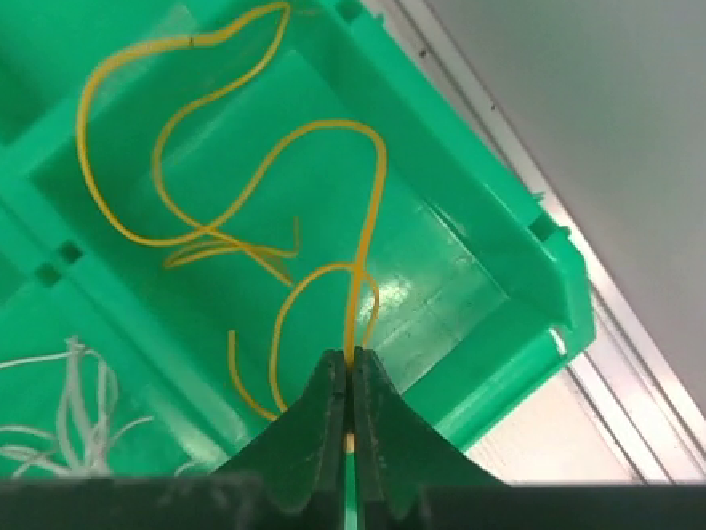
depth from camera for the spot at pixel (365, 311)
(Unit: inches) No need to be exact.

10 inches.

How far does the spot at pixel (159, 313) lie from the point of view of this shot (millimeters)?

About 190 millimeters.

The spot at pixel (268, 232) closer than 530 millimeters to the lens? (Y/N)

Y

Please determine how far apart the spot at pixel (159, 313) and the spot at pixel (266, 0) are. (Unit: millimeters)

104 millimeters

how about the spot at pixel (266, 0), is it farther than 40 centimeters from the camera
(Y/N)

N

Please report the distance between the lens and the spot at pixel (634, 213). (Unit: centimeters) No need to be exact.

Its depth is about 24 centimeters.

